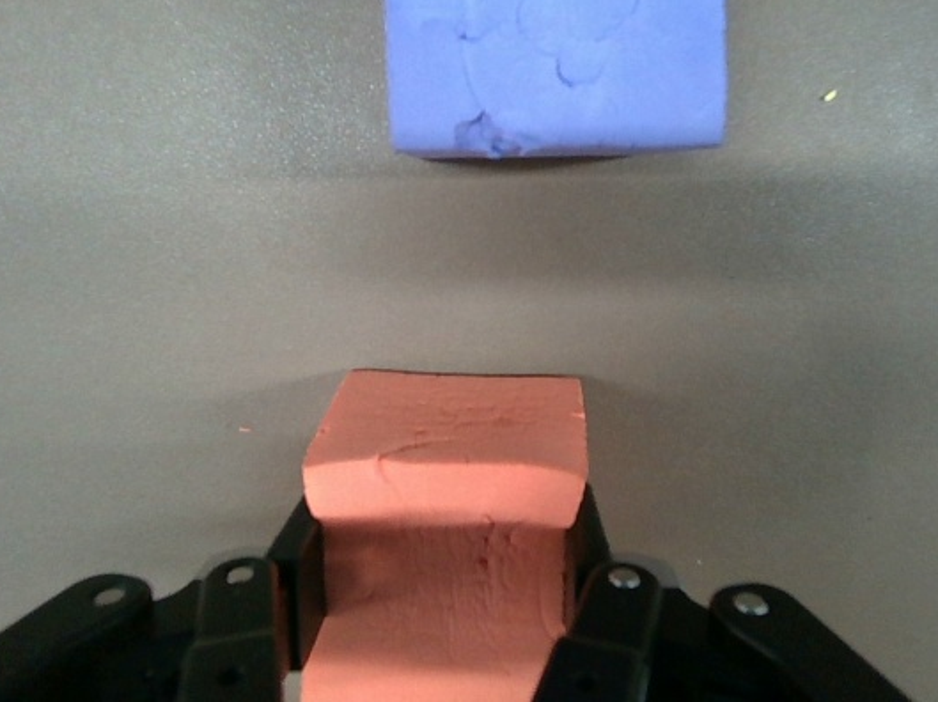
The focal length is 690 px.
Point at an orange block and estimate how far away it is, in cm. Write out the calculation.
Location: (445, 479)
Opposite edges: (325, 536), (564, 536)
Apparent span = 564 - 325 = 239 px
Actual span ≈ 4.9 cm
Depth = focal length * actual span / apparent span = 690 * 4.9 / 239 = 14.1 cm
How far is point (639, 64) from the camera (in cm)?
12.4
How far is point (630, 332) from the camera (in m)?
0.192
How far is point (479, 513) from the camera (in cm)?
13.9
